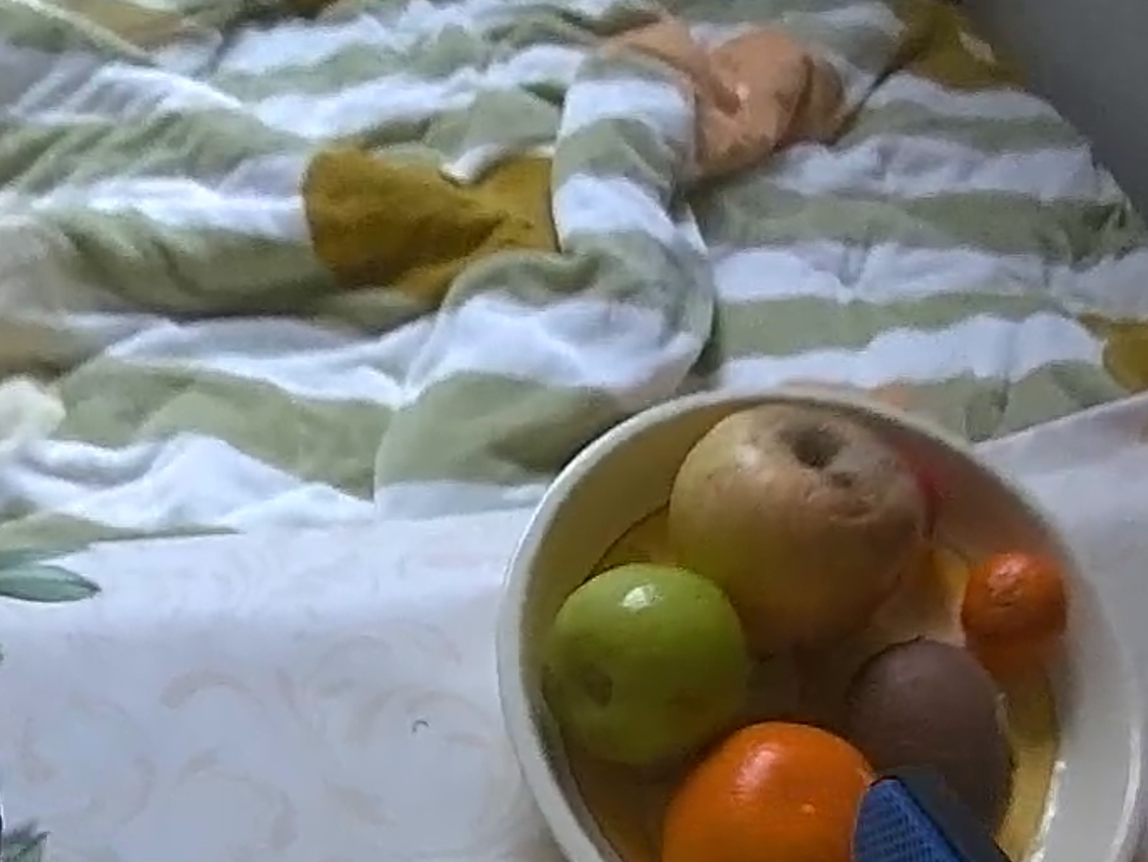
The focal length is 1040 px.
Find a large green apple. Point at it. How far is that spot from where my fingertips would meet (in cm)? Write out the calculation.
Where the fingertips would meet: pixel (432, 743), depth ≈ 13.1 cm
Large green apple: pixel (648, 661), depth ≈ 24.0 cm
Forward = object depth - fingertip depth = 24.0 - 13.1 = 10.9 cm
Right of the fingertips ≈ 5.1 cm
Down from the fingertips ≈ 1.0 cm
Distance = √(forward² + right² + down²) = √(10.9² + 5.1² + 1.0²) = 12.1 cm
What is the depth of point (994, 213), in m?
0.761
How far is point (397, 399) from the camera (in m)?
0.610
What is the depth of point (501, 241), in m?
0.644
